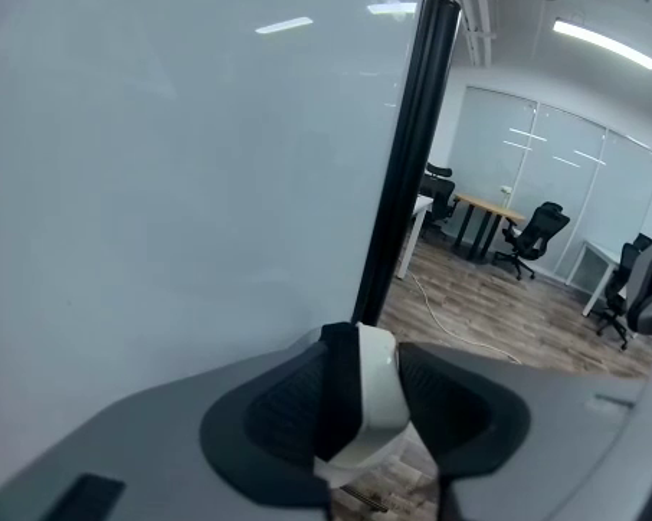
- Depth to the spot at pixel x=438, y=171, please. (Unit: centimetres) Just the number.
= 246
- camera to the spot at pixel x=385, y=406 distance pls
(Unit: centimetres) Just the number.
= 9
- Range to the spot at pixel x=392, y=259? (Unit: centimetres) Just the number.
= 17
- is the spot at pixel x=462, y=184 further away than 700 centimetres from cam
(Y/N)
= N.
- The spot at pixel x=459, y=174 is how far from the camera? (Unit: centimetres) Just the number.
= 282
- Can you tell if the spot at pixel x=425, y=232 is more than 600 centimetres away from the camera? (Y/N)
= N.
